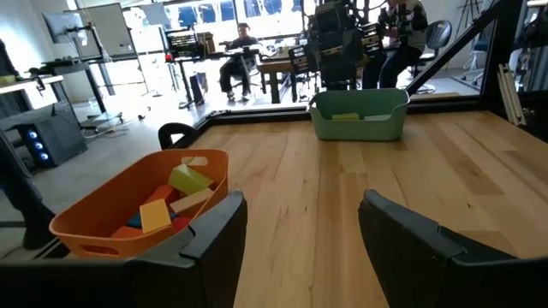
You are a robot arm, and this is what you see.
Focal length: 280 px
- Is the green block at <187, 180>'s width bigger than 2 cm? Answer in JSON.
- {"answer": true}
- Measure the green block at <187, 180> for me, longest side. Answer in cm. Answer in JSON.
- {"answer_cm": 5.1}
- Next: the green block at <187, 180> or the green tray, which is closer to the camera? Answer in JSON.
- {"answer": "green block"}
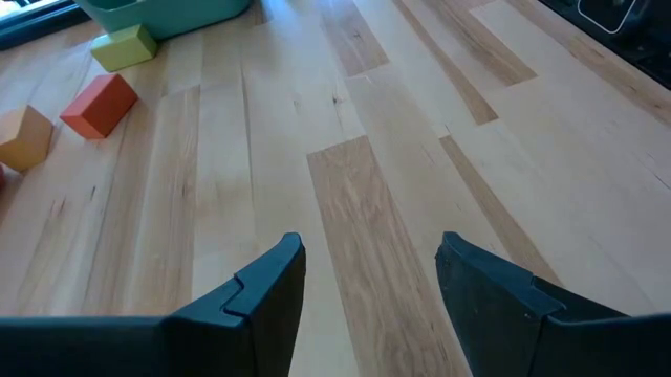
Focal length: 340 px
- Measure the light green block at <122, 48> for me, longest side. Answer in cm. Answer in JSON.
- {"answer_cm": 6.8}
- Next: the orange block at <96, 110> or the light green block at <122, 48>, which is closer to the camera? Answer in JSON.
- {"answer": "orange block"}
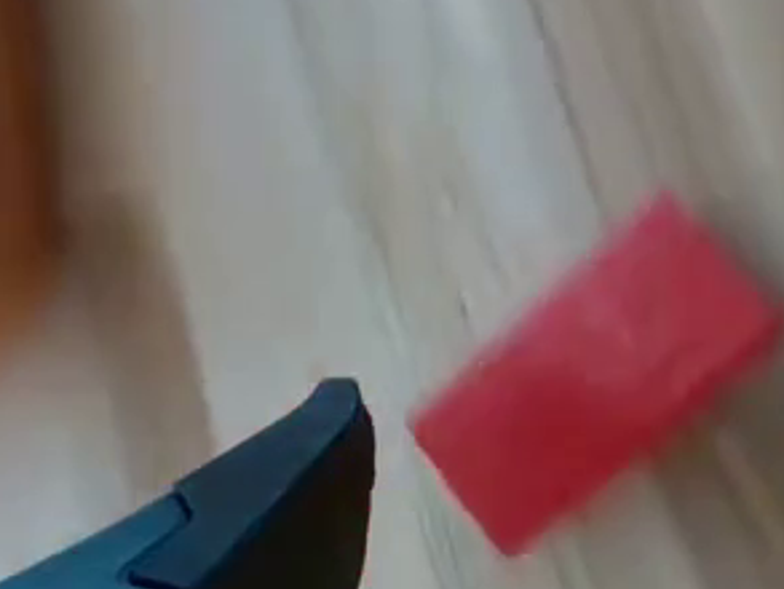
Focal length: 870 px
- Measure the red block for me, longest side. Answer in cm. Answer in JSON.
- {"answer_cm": 6.1}
